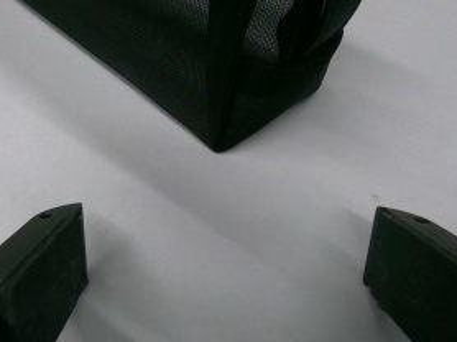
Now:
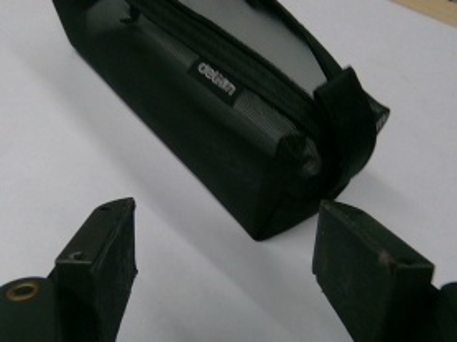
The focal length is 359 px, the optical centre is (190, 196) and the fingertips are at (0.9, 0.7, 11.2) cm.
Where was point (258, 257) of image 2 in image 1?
[225, 176]
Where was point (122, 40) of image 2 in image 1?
out of view
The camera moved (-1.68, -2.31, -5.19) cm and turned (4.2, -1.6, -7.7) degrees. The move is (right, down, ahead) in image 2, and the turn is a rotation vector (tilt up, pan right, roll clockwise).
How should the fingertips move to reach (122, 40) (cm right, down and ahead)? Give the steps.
In image 1: out of view, so can't triangulate
Estimated depth ≈ 18.6 cm
Right of the camera = (x - centre x) · depth / focal length = (122 - 190) · 18.6 / 359 = -3.5 cm
Down from the camera = (y - centre y) · depth / focal length = (40 - 196) · 18.6 / 359 = -8.1 cm
From the fingertips = (right, down, depth) - fingertips = (-3.5, -8.1, 18.6) - (0.9, 0.7, 11.2) = (-4.4, -8.8, 7.4) cm
Would closing now pinch that exact spot? no
